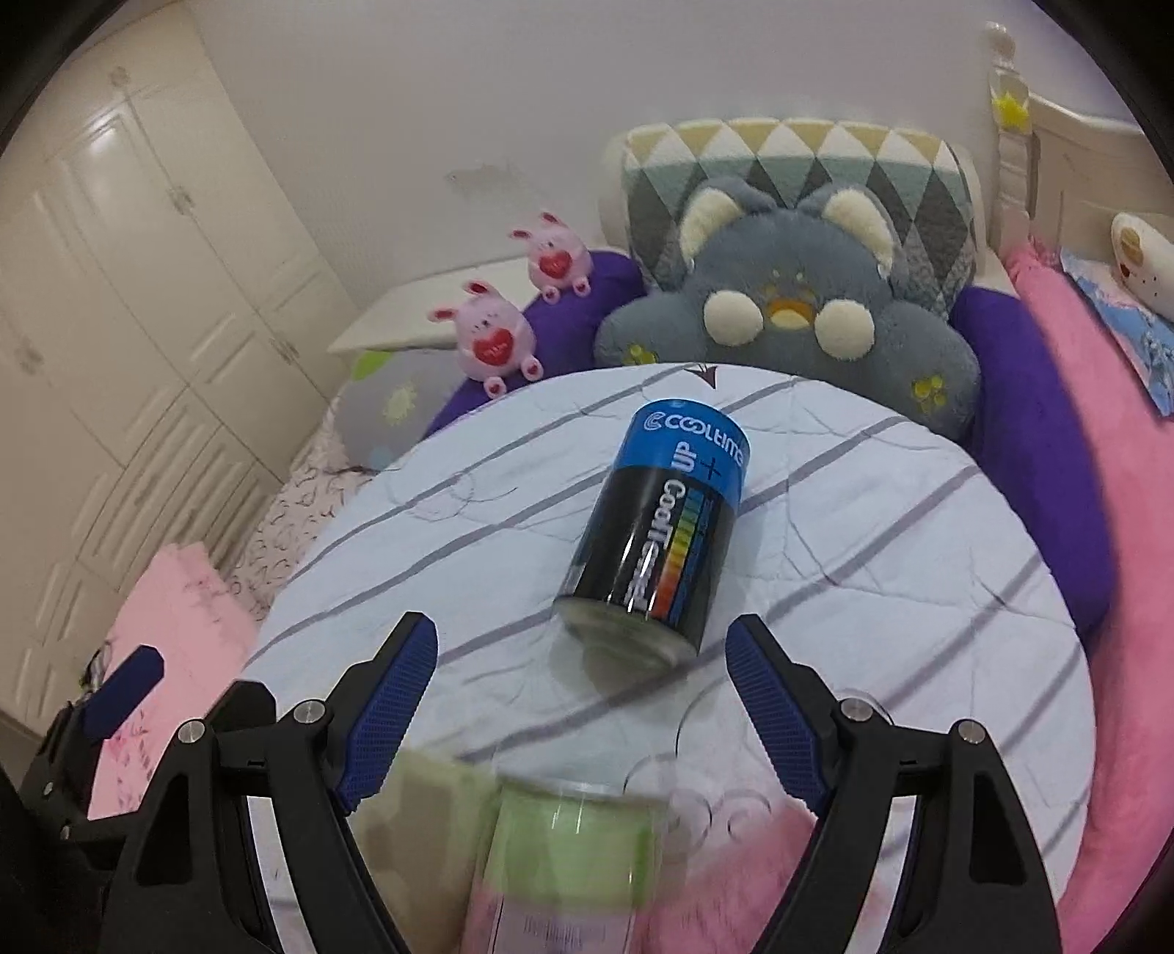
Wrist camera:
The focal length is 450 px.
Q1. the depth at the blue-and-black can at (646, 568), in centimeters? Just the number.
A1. 16.6

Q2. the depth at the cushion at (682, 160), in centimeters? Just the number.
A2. 65.2

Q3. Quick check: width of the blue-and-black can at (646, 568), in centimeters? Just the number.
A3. 6.0

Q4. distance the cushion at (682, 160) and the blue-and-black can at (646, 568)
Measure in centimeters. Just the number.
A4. 83.8

